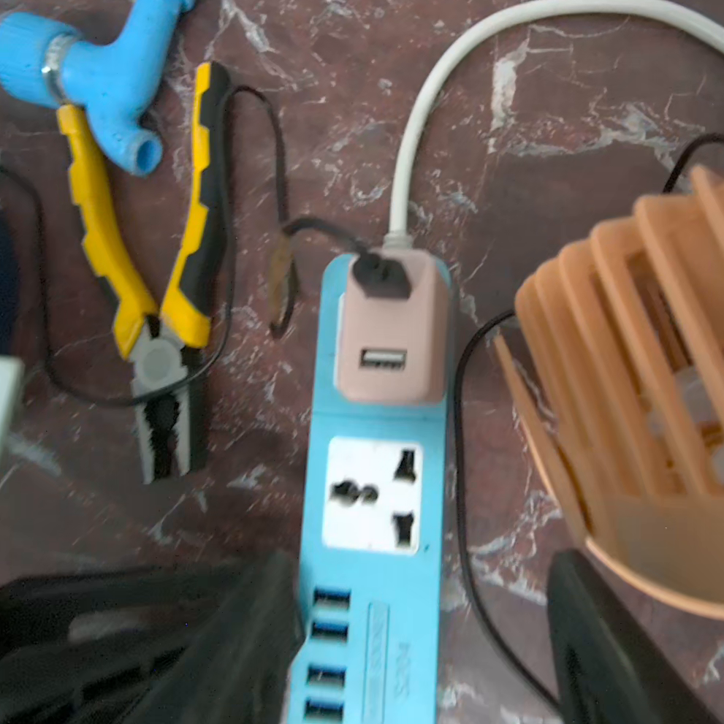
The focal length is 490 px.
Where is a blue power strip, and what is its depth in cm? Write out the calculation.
Pixel: (318, 506)
Opposite edges: (305, 496), (443, 503)
Apparent span = sqrt((443 - 305)^2 + (503 - 496)^2) = 138 px
Physical span ≈ 4.9 cm
Depth = focal length * physical span / apparent span = 490 * 4.9 / 138 = 17.4 cm
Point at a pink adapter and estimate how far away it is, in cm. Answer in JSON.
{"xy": [392, 326], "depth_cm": 13.4}
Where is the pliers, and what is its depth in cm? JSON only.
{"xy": [159, 364], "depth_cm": 20.5}
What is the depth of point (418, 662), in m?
0.16
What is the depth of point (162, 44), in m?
0.24
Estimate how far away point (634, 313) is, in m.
0.09
